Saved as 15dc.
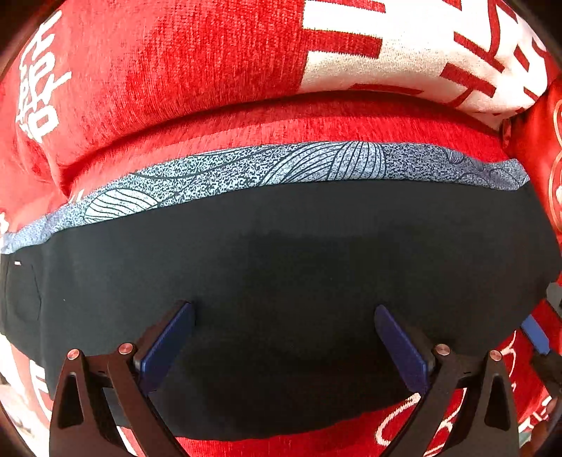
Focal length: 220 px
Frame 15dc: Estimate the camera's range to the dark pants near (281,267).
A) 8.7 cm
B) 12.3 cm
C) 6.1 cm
B)
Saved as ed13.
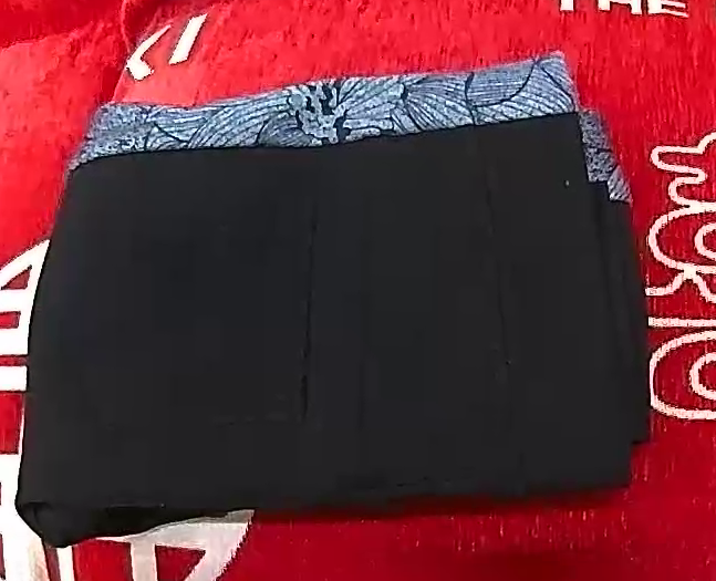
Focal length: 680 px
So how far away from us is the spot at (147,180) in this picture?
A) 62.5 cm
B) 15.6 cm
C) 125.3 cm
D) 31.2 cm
D)
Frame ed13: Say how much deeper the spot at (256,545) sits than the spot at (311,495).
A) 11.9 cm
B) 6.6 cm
B)
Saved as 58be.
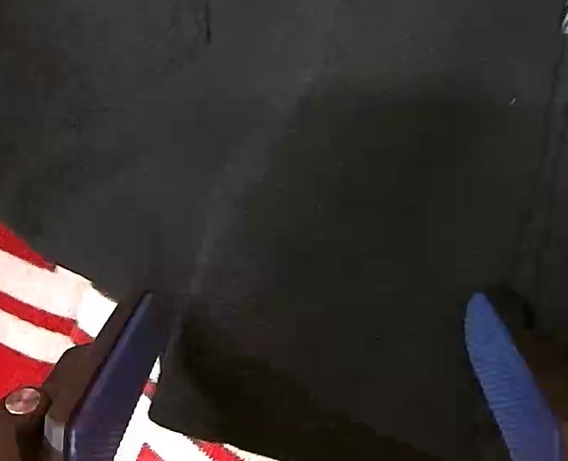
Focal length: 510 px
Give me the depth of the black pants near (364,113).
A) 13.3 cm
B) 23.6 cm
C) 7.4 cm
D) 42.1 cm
A)
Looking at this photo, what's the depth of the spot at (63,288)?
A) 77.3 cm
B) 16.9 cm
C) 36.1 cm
B)
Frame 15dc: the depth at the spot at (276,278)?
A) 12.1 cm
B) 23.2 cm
A)
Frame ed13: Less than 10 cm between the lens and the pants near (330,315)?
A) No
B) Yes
A)
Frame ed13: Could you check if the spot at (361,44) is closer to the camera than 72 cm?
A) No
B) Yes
B)
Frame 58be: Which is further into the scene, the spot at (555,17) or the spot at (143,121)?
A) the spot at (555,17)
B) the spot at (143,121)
B)
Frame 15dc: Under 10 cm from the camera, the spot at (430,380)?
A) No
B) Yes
B)
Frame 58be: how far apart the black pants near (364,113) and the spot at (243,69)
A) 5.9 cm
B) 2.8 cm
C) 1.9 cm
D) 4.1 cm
D)
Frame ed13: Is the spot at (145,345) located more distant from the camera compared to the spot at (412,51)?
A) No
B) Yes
A)
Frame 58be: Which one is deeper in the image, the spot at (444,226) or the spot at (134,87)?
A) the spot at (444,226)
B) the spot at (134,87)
B)
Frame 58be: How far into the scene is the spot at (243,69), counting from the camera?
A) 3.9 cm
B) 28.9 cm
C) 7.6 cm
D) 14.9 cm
D)
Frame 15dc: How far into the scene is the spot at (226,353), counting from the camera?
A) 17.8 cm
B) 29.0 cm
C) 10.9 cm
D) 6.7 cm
C)
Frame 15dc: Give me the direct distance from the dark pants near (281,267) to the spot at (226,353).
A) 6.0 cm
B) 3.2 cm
A)
